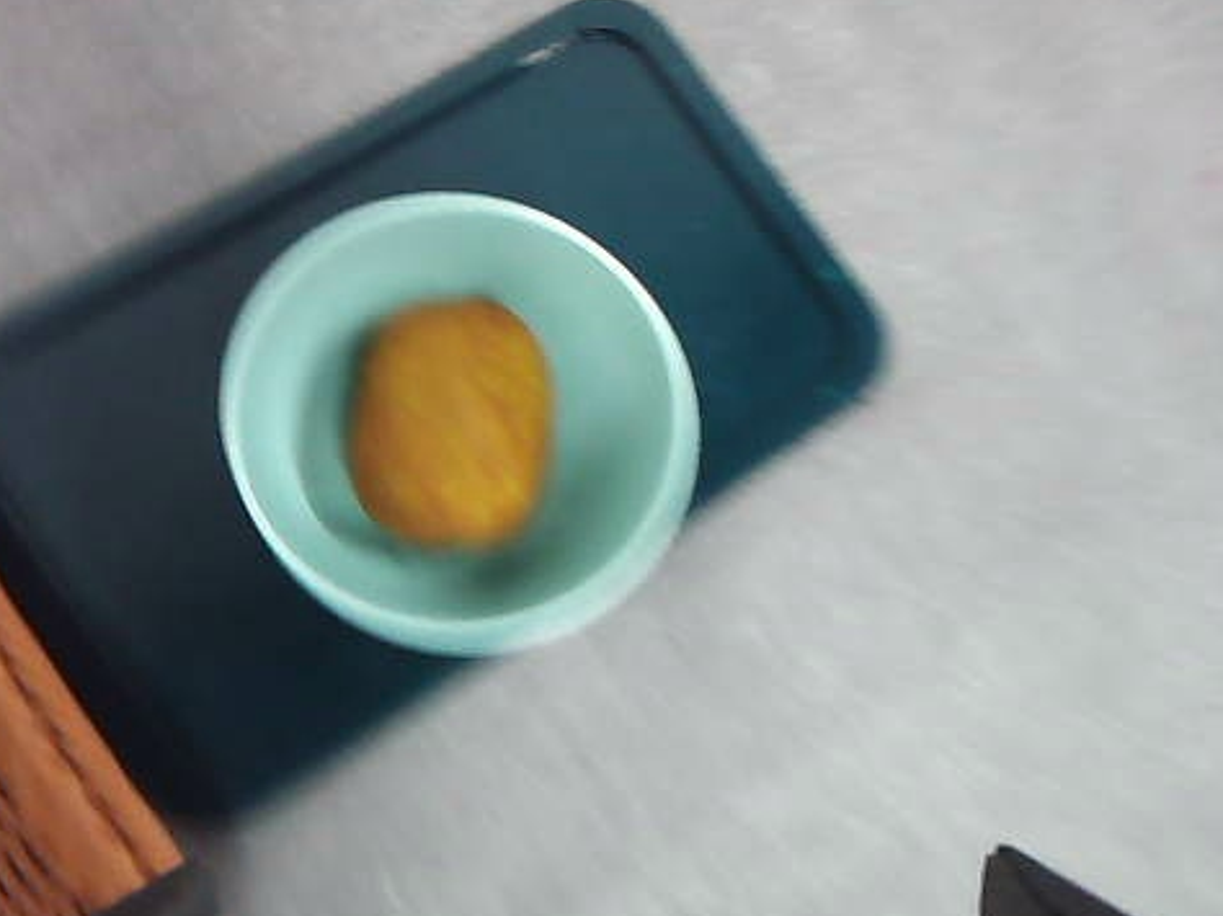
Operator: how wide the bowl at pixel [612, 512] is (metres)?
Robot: About 0.129 metres across.
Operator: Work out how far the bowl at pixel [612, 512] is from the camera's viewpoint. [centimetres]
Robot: 32.9 centimetres or so.
